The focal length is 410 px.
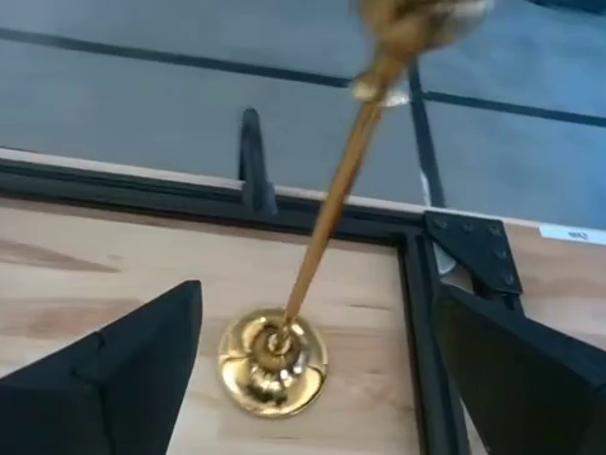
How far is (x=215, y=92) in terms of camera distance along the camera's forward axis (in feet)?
5.381

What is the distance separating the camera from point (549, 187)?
1.658 m

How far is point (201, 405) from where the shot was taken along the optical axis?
226 mm

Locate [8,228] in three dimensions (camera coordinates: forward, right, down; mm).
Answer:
(266, -200, 0)

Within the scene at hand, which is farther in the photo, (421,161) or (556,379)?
(421,161)

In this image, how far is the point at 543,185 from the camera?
5.435ft

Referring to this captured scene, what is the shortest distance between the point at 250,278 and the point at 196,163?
47.69 inches

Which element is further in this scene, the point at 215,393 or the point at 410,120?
the point at 410,120

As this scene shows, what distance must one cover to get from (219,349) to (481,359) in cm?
18.8

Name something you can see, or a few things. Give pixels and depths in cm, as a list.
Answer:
- tall gold holder (280, 354): 24.4 cm

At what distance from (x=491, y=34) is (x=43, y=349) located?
8.704 feet

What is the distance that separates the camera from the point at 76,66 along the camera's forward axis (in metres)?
1.592

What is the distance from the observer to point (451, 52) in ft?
6.996

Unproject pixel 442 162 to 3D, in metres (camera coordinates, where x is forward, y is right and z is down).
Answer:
(1.632, 0.542, -0.254)

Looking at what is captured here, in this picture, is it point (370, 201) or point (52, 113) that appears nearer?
point (370, 201)

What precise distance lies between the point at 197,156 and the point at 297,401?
130.0 cm

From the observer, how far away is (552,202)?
1.607 metres

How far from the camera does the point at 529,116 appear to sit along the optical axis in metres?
1.912
